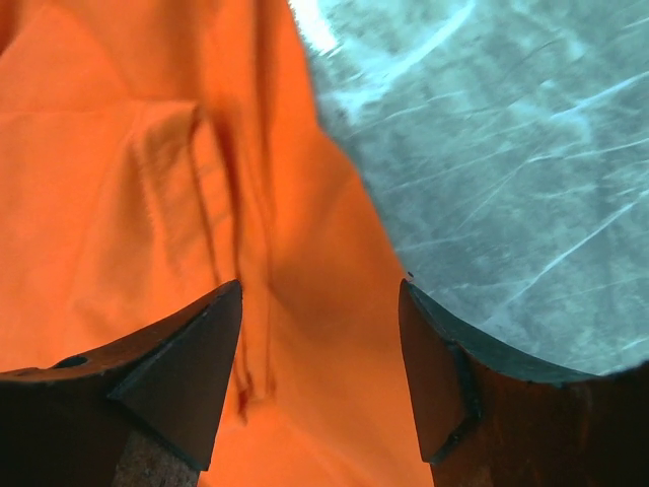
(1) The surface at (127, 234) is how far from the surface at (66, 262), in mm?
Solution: 34
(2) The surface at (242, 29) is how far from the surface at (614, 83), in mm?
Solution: 141
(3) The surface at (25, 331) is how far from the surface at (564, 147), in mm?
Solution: 249
